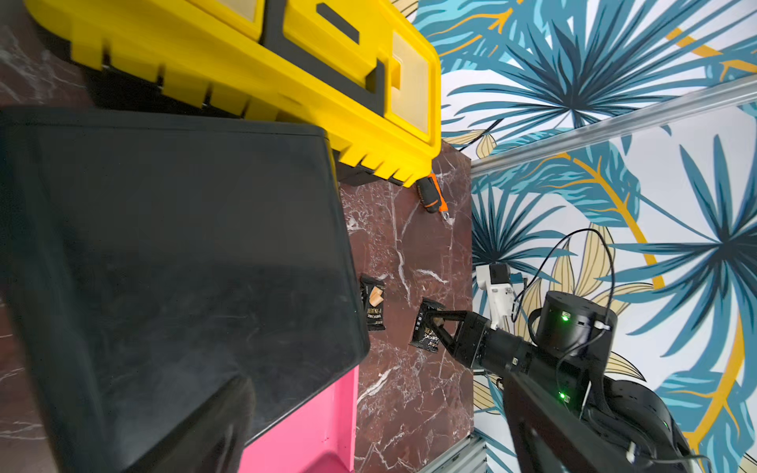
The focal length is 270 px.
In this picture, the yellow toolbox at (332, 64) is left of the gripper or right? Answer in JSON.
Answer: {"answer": "left"}
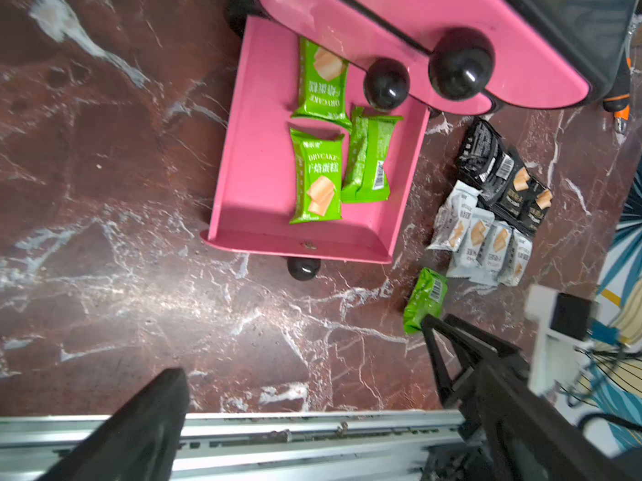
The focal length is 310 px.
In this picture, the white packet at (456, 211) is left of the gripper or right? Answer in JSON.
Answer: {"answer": "right"}
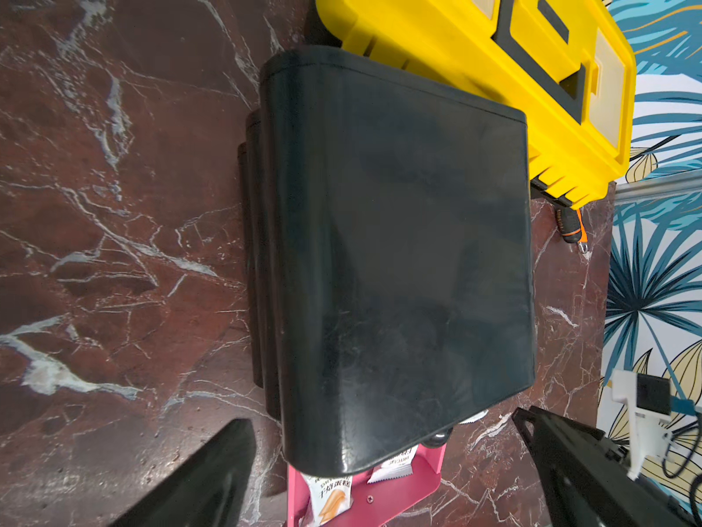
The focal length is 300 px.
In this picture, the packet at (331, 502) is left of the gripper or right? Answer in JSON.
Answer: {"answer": "left"}
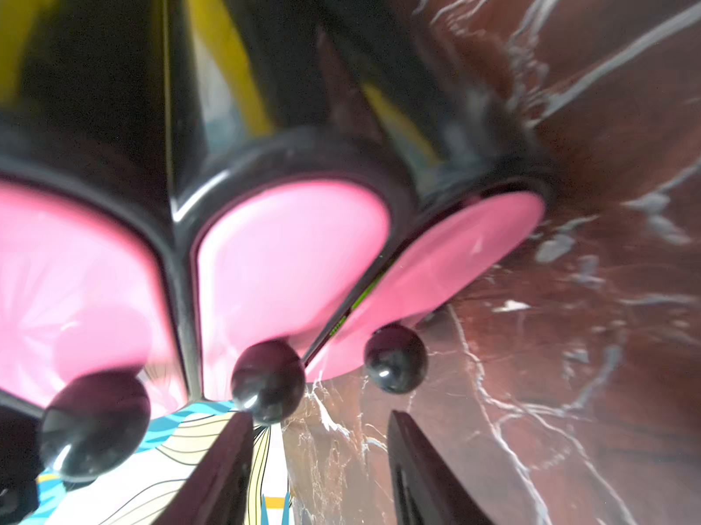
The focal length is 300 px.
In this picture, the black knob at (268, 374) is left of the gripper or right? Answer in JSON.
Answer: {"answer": "left"}
